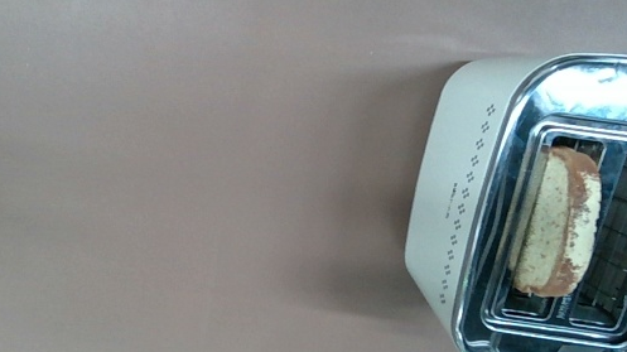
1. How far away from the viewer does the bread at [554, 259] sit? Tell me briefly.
I'd say 32.9 centimeters.
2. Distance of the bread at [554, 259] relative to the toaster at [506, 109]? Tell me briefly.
Roughly 10.8 centimeters.
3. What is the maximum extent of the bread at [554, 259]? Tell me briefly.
About 10.1 centimeters.
